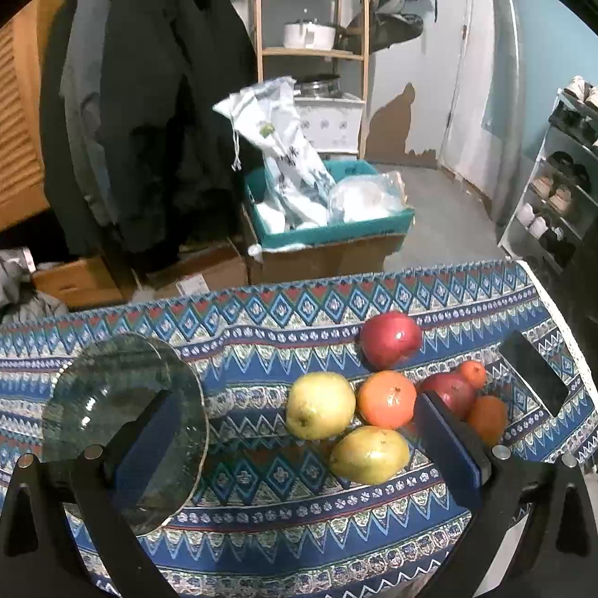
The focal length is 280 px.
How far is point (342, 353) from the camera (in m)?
0.35
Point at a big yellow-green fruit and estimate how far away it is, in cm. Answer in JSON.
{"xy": [319, 410], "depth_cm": 24.0}
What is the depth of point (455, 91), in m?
1.16
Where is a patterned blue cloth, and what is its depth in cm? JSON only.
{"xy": [268, 524], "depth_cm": 20.5}
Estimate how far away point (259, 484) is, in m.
0.23
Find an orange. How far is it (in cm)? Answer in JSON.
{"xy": [488, 416], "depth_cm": 24.8}
